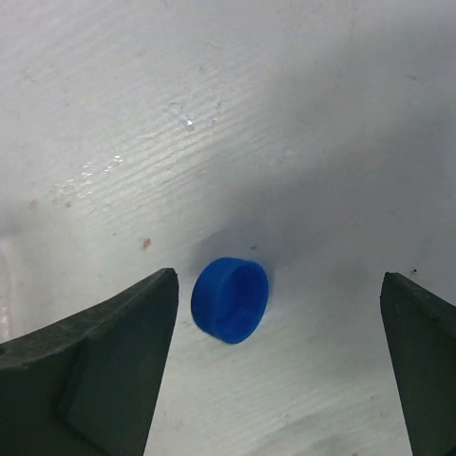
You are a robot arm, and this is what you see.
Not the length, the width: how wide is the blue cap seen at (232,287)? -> around 2.9 centimeters
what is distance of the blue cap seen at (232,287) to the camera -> around 15.4 centimeters
